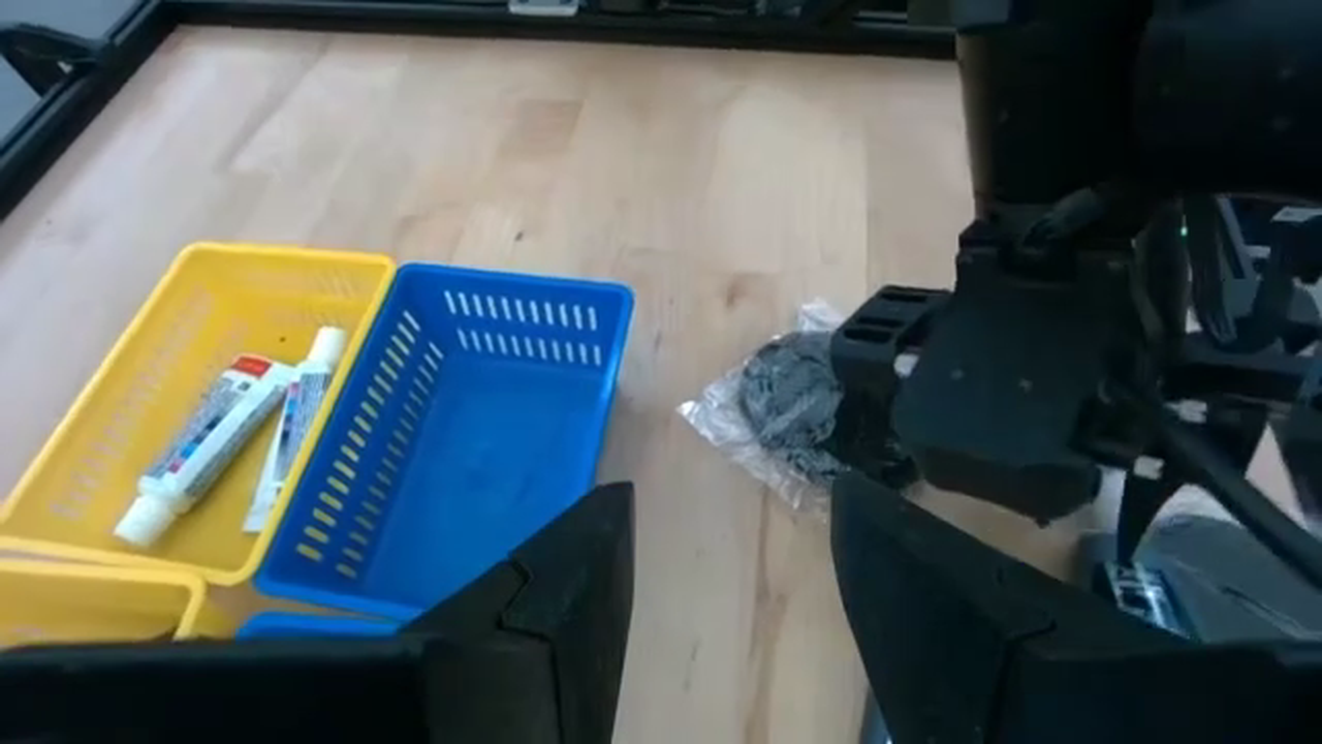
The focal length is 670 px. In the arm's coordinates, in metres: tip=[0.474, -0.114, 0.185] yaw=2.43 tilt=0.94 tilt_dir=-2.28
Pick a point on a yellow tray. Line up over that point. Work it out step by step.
Yellow tray: pixel (244, 298)
Where the gripper would land: (697, 687)
Error right in the picture ≈ -0.228 m
Error up in the picture ≈ 0.177 m
Picture right, in the arm's axes = (cos(yaw), sin(yaw)) = (cos(2.43), sin(2.43)) = (-0.757, 0.653)
Picture up, in the arm's axes = (-sin(yaw), cos(yaw)) = (-0.653, -0.757)
Move = error right · picture right + error up · picture up = -0.228 · (-0.757, 0.653) + 0.177 · (-0.653, -0.757) = (0.057, -0.283) m
Goal = tip + move = (0.474, -0.114) + (0.057, -0.283) = (0.531, -0.397) m
Distance to move = √(0.057² + (-0.283)²) = 0.289 m
Lined up before moving (within 0.02 m)? 0.289 ≥ 0.02, so no
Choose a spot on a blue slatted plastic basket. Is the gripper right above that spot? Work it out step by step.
Blue slatted plastic basket: pixel (451, 463)
Where the gripper would land: (697, 687)
Error right in the picture ≈ -0.113 m
Error up in the picture ≈ 0.096 m
Picture right, in the arm's axes = (cos(yaw), sin(yaw)) = (cos(2.43), sin(2.43)) = (-0.757, 0.653)
Picture up, in the arm's axes = (-sin(yaw), cos(yaw)) = (-0.653, -0.757)
Move = error right · picture right + error up · picture up = -0.113 · (-0.757, 0.653) + 0.096 · (-0.653, -0.757) = (0.023, -0.146) m
Goal = tip + move = (0.474, -0.114) + (0.023, -0.146) = (0.497, -0.260) m
Distance to move = √(0.023² + (-0.146)²) = 0.148 m
Lined up (within 0.02 m)? 0.148 ≥ 0.02, so no
